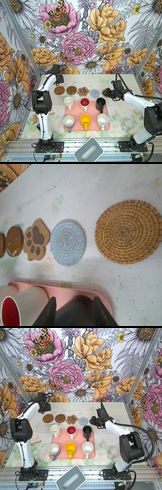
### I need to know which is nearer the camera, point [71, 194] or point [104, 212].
point [104, 212]

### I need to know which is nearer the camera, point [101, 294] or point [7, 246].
point [101, 294]

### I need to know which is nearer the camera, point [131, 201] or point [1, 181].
point [131, 201]

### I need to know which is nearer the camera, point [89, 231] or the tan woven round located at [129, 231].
the tan woven round located at [129, 231]

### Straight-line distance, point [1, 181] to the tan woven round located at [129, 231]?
~22.5 inches

